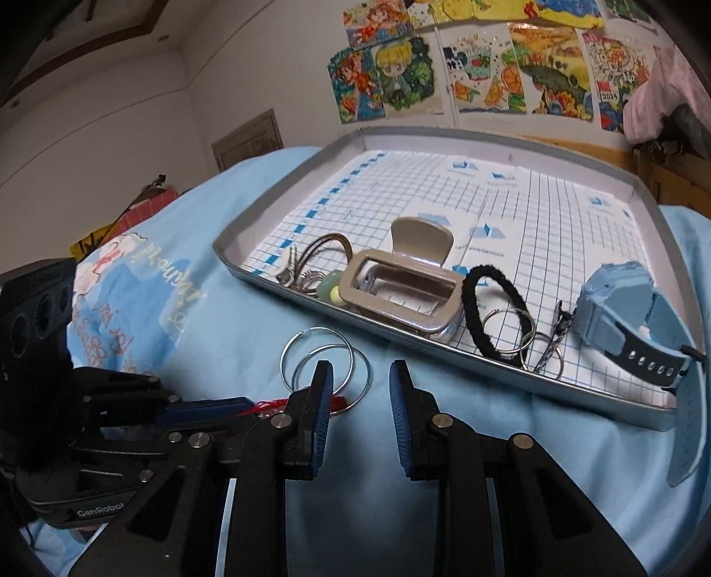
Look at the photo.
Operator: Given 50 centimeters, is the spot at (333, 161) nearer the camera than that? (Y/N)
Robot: Y.
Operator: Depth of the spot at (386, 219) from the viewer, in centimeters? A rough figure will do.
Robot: 21 centimeters.
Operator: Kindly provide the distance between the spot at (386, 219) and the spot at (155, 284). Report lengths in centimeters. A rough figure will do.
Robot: 23 centimeters.
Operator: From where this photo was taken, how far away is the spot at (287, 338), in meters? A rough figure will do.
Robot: 0.16 meters.
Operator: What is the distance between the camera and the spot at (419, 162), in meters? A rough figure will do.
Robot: 0.26 meters.
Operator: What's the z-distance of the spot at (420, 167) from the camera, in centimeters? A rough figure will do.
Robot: 25 centimeters.
